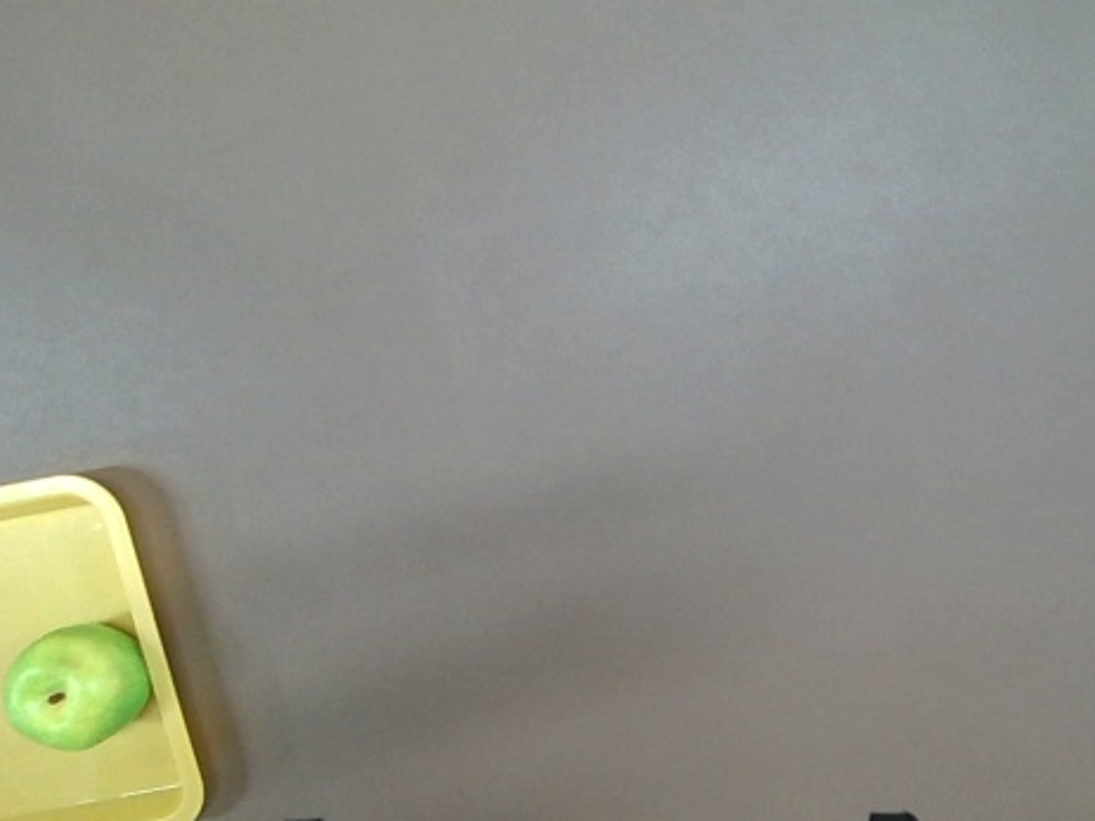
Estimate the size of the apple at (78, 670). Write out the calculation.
Real size ≈ 7.9 cm
Endpoints: (78, 625), (78, 748)
Apparent size = 748 − 625 = 123 px
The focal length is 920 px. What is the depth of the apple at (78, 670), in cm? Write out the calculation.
Depth = focal length × real size ÷ apparent size = 920 × 7.9 ÷ 123 = 59.1 cm
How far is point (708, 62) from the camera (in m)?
0.579
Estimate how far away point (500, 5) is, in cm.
57.3
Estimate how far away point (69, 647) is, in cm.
58.4
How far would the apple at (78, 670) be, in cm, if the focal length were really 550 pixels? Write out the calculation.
Depth = focal length × real size ÷ apparent size = 550 × 7.9 ÷ 123 = 35.3 cm
